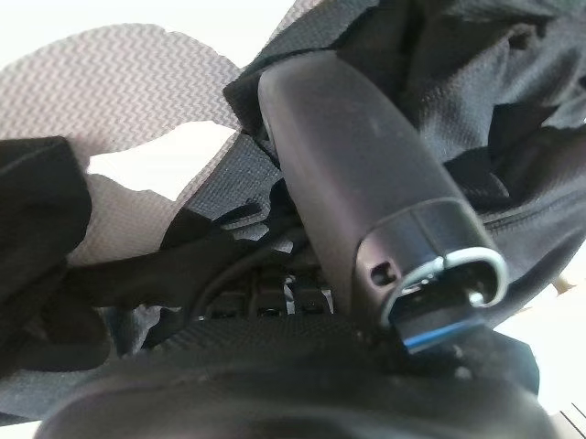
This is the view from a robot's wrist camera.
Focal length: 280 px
When the spot at 402,57 and the spot at 152,283 are compared by camera distance, the farther is the spot at 152,283.
The actual distance between the spot at 500,156 and the spot at 420,16 is close to 7 cm.
The estimated depth of the spot at 228,239 from the camera is 12 cm.
The vector from the spot at 476,59 to the spot at 352,25 has a length of 4 cm.
The spot at 476,59 sits 10 cm from the camera.
Seen from the camera, the spot at 352,25 lies at a depth of 10 cm.
From the camera's viewpoint, the farther of the spot at 500,156 and the spot at 420,16 is the spot at 500,156.
